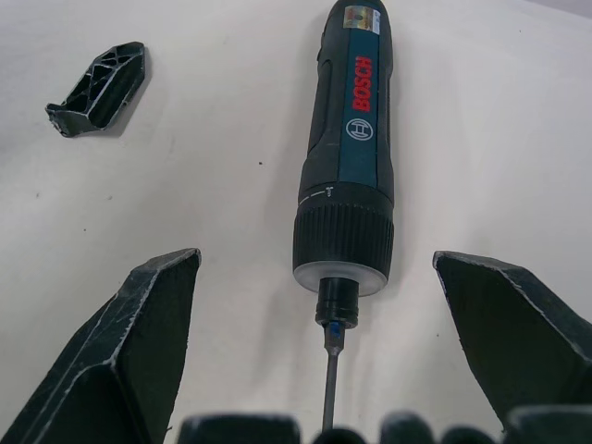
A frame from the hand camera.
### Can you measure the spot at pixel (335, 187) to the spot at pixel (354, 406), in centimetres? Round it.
approx. 8 centimetres

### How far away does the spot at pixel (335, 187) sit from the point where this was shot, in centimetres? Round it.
approx. 14 centimetres

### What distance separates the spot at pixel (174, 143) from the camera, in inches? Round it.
approx. 7 inches

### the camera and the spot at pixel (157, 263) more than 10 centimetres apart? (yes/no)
no

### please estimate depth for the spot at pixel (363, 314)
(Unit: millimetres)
approx. 148 millimetres

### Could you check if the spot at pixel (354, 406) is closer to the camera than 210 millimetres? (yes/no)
yes

